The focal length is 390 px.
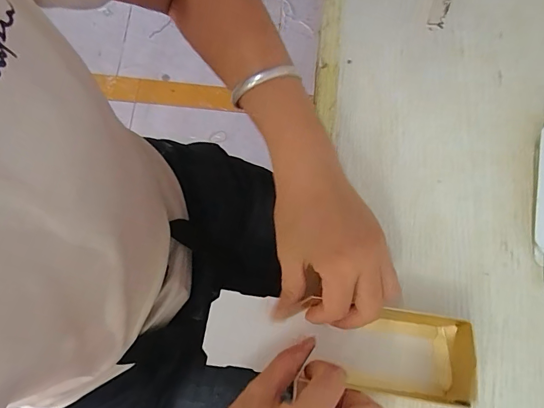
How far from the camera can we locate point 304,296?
0.269 meters

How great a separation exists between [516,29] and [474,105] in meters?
0.092

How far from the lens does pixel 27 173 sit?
0.709 feet

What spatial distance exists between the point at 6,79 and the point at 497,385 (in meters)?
0.365

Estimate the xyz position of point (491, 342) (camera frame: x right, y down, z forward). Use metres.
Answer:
(0.168, 0.105, 0.284)

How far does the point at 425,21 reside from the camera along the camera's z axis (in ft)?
1.153

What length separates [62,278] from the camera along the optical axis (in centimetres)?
25.9

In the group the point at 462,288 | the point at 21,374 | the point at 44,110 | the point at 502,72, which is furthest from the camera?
the point at 502,72

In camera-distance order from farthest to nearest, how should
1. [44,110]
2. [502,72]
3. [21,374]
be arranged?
1. [502,72]
2. [21,374]
3. [44,110]

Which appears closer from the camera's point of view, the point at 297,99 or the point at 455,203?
the point at 297,99

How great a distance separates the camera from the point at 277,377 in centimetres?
25.0

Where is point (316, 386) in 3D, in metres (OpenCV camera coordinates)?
(0.028, 0.109, 0.232)

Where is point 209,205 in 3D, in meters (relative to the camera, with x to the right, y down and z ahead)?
(-0.078, 0.002, 0.501)

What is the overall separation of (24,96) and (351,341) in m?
0.254

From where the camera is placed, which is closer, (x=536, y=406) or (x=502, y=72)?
(x=536, y=406)

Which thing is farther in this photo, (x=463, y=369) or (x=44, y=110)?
(x=463, y=369)

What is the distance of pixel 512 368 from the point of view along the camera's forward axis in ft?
0.920

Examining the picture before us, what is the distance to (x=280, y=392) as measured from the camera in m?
0.243

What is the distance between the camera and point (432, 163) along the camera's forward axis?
0.317m

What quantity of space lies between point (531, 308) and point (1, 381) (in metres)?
0.359

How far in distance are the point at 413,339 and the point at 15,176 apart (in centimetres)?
27.4

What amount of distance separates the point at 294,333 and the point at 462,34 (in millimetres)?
305

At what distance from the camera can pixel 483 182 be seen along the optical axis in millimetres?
312
